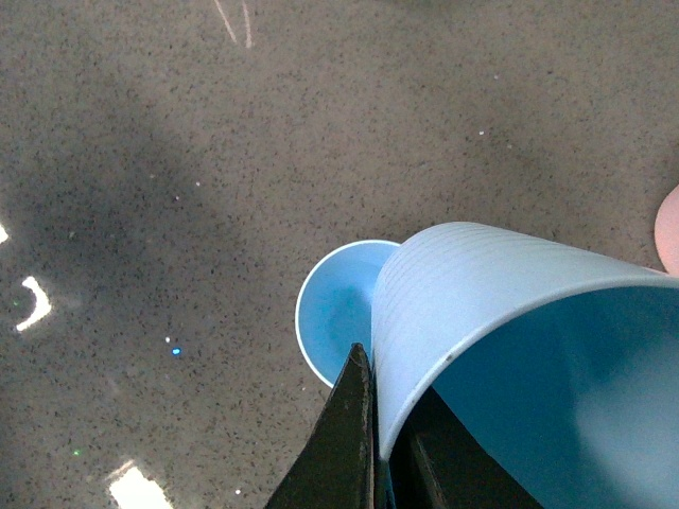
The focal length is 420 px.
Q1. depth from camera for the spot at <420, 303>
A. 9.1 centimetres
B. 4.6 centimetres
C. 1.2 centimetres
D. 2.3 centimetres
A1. A

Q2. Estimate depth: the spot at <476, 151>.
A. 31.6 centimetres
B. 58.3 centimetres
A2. A

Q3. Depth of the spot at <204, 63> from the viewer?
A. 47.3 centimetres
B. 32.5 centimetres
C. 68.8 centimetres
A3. B

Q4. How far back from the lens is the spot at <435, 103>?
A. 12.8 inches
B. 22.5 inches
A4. A

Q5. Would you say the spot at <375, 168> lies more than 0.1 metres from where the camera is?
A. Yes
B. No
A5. A

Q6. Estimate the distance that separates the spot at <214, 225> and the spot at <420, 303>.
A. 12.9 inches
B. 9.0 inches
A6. B

